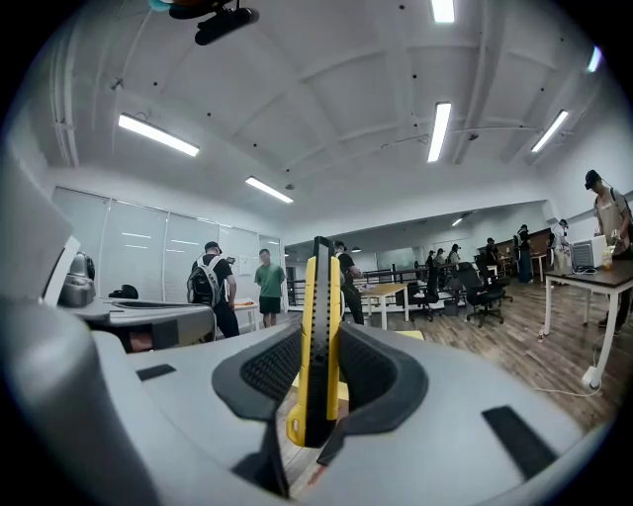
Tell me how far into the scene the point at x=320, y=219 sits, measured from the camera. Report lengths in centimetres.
Approximately 443.5 centimetres

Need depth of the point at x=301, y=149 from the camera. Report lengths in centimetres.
Approximately 295.5 centimetres

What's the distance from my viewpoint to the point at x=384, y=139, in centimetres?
Approximately 266.6 centimetres

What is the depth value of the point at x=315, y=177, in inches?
Approximately 153.8 inches

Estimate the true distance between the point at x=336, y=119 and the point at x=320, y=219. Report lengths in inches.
Approximately 105.4 inches

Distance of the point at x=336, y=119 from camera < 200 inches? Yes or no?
Yes

